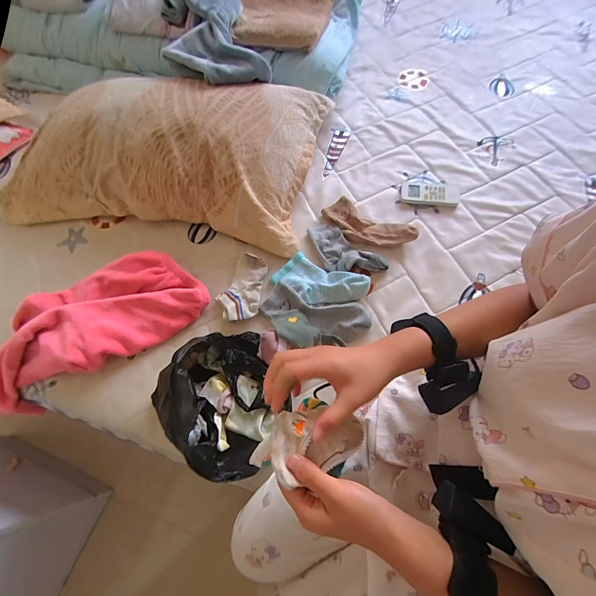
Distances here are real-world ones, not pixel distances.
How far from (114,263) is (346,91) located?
2.530ft

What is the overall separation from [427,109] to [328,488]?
0.933 metres

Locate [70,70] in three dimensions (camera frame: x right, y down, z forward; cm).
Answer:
(-65.6, -65.8, 86.9)

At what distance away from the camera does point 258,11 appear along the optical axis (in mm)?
788

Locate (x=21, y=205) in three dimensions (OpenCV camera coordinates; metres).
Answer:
(-0.643, -0.217, 0.714)

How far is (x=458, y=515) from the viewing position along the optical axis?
0.291m

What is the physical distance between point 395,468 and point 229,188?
561mm

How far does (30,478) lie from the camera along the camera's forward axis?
760mm

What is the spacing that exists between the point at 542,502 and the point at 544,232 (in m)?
0.237

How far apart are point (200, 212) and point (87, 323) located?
0.307 metres

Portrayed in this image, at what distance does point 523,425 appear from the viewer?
23.9cm

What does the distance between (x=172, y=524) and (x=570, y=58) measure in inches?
70.52

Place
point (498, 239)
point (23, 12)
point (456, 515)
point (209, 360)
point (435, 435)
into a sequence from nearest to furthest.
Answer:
point (456, 515) < point (435, 435) < point (209, 360) < point (498, 239) < point (23, 12)

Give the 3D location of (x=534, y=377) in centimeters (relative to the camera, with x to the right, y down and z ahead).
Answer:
(18.1, 6.0, 23.0)

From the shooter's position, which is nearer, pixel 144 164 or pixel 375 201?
pixel 144 164

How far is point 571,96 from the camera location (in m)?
0.805

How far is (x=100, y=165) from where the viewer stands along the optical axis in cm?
65.5

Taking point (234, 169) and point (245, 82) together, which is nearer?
point (234, 169)

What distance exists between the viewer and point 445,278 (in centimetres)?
62.1

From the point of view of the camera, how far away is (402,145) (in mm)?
771

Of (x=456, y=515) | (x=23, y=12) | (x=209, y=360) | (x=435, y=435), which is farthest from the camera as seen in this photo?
(x=23, y=12)

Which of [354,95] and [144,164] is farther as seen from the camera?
[354,95]

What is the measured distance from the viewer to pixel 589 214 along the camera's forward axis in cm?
24.9
